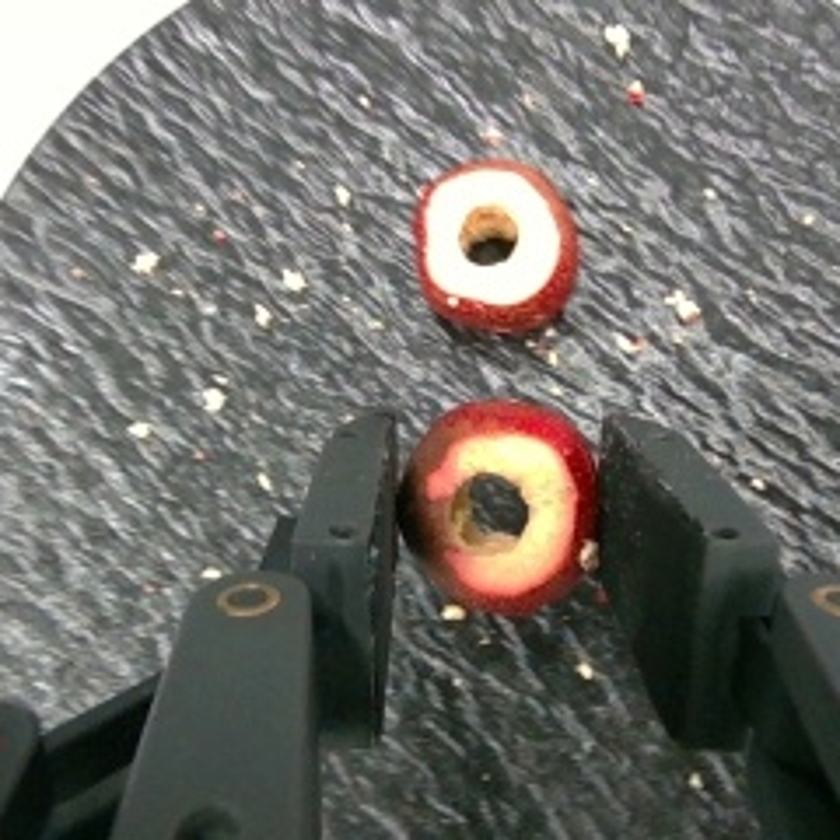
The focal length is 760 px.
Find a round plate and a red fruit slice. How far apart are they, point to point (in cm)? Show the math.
Round plate: at (792, 194), depth ~ 13.4 cm
Red fruit slice: at (491, 218), depth ~ 13.5 cm
Difference in the image plane ~ 5.3 cm
Depth difference = 13.5 - 13.4 = 0.1 cm
Straight-line distance = sqrt(difference in the image plane**2 + depth difference**2) = sqrt(5.3**2 + 0.1**2) = 5.3 cm
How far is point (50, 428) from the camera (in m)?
0.157
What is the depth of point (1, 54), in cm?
19.1
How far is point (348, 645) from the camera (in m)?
0.074
